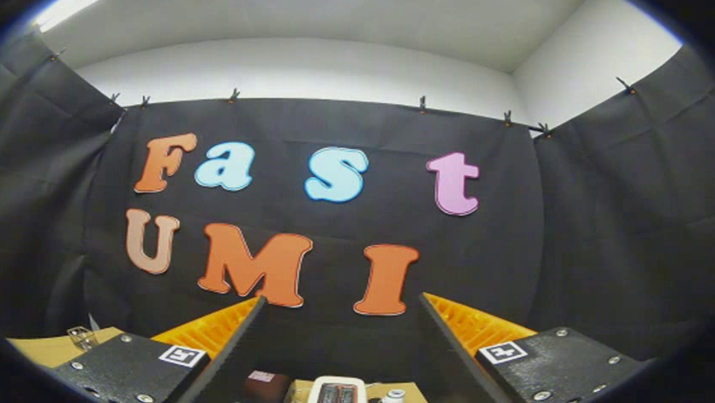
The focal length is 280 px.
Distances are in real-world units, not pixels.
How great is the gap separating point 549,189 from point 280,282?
1.20 m

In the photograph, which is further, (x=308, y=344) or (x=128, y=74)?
(x=128, y=74)

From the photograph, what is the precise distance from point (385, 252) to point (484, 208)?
42.7 centimetres

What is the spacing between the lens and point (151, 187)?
34.06 inches

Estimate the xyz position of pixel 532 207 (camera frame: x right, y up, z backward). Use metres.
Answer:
(0.719, -0.027, -0.985)

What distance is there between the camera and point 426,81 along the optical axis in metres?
2.28

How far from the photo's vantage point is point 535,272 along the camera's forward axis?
892 millimetres

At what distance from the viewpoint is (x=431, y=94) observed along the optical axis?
2240 millimetres

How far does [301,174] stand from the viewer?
924 mm

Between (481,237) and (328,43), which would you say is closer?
(481,237)

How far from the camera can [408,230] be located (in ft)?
2.94

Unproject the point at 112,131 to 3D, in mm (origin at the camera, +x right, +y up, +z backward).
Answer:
(-1183, 397, -918)

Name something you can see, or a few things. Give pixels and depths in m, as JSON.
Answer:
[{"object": "white square sticker", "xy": [182, 355], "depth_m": 0.065}]

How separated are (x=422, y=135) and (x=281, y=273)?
77.2cm

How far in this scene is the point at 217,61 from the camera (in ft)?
6.46

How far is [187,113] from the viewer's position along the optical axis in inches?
39.42

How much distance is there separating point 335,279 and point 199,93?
6.756 feet

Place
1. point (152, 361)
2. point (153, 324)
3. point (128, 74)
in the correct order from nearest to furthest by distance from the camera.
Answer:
point (152, 361) < point (153, 324) < point (128, 74)
